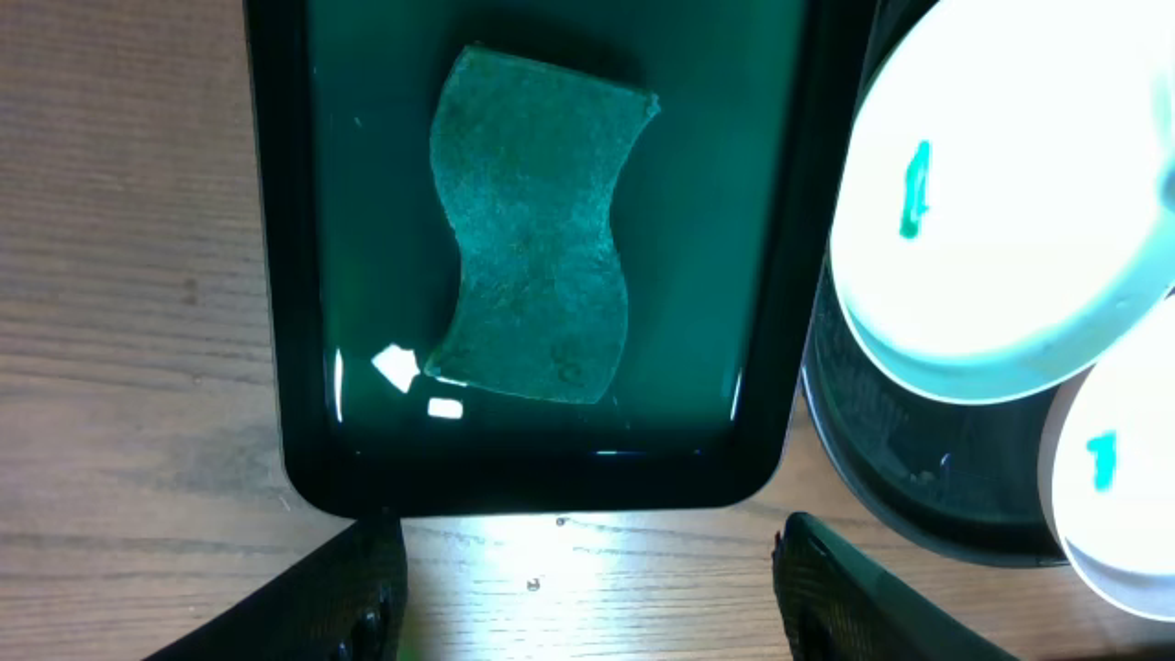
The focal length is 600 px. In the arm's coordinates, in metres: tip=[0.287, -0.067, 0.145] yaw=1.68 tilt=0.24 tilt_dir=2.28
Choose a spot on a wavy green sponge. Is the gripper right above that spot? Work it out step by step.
Wavy green sponge: pixel (535, 248)
Where the gripper would land: (520, 318)
Error right in the image ≈ 0.007 m
Error up in the image ≈ 0.024 m
Image right, in the arm's axes = (cos(yaw), sin(yaw)) = (cos(1.68), sin(1.68)) = (-0.109, 0.994)
Image up, in the arm's axes = (-sin(yaw), cos(yaw)) = (-0.994, -0.109)
Move = error right × image right + error up × image up = 0.007 × (-0.109, 0.994) + 0.024 × (-0.994, -0.109) = (-0.025, 0.004) m
Target = tip + move = (0.287, -0.067) + (-0.025, 0.004) = (0.262, -0.063) m
Length of the move = √((-0.025)² + 0.004²) = 0.025 m
Lined up (within 0.02 m)? 0.025 ≥ 0.02, so no
